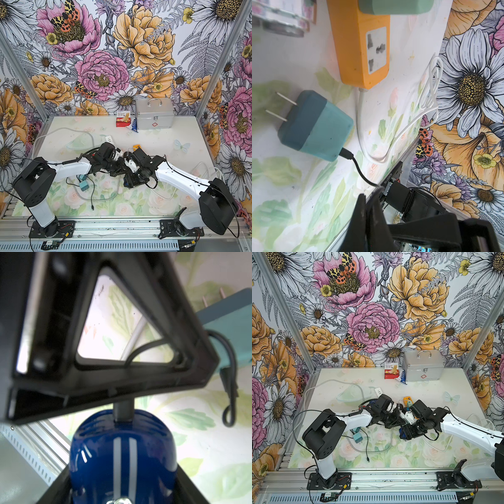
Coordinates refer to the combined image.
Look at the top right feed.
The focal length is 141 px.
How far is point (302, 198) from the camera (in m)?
0.15
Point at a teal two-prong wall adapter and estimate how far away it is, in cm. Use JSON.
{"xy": [315, 126], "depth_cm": 11.3}
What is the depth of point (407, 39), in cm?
24.4
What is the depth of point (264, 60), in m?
0.09
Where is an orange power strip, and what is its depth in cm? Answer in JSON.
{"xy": [359, 43], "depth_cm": 11.3}
